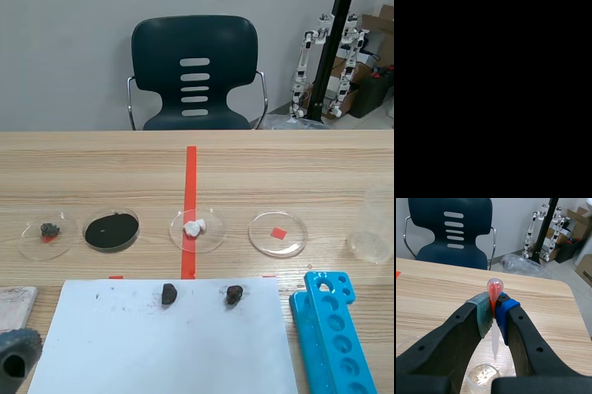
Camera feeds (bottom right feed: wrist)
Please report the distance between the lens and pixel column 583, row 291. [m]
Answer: about 1.591 meters
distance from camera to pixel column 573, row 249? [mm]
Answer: about 1872 millimeters
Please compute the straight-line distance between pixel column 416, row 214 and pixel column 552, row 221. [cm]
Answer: about 131.8 centimeters
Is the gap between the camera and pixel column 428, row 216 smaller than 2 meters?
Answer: yes
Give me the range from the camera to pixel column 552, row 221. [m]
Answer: about 1.629 meters
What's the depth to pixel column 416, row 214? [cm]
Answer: about 89.8 centimeters
